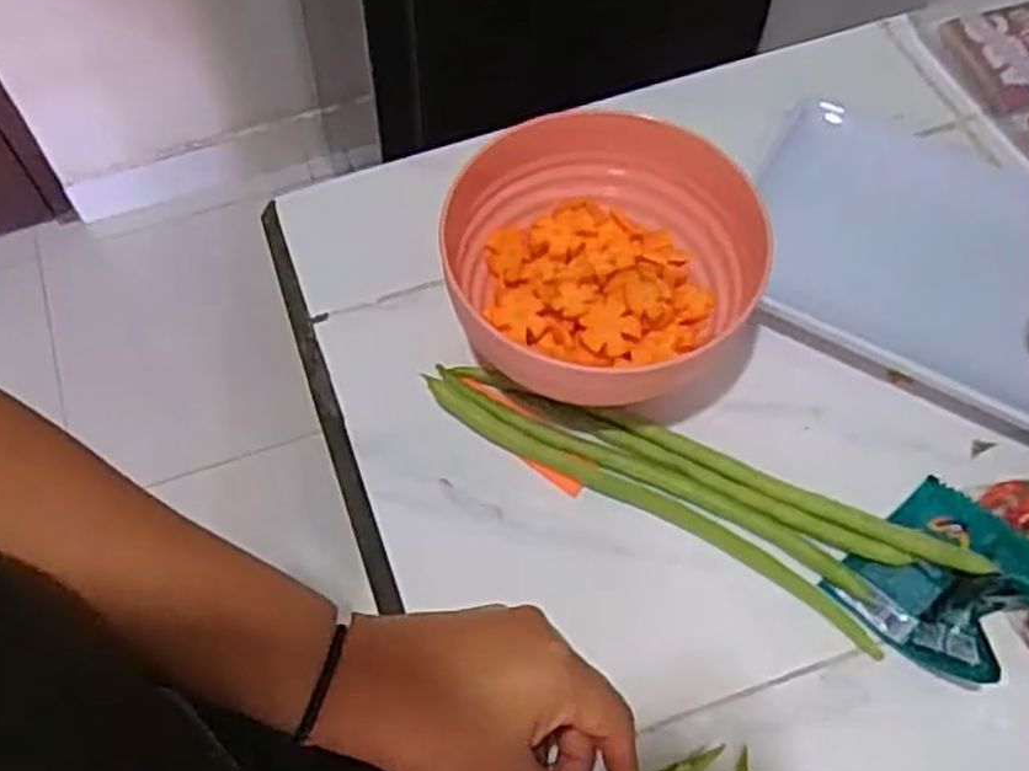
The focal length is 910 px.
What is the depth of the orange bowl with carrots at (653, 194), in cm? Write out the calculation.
Edges: (439, 249), (772, 249)
True size ≈ 16.1 cm
Apparent size = 772 − 439 = 333 px
Distance from the camera = focal length × true size / apparent size = 910 × 16.1 / 333 = 44.0 cm
